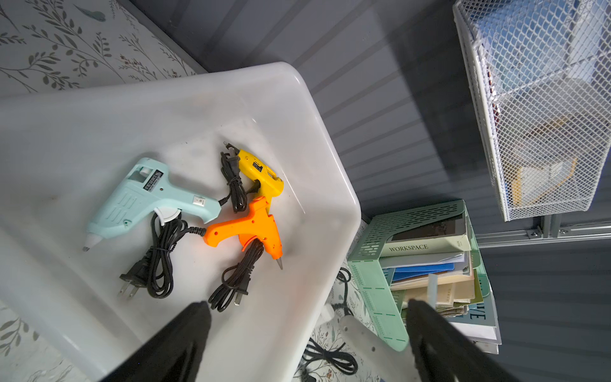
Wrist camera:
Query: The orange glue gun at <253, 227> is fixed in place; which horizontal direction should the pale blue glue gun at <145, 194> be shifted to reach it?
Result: right
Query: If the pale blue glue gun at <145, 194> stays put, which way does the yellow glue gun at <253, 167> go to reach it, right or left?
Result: left
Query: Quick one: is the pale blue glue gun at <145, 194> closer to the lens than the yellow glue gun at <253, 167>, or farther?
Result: closer
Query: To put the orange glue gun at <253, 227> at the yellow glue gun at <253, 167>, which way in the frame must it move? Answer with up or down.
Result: up
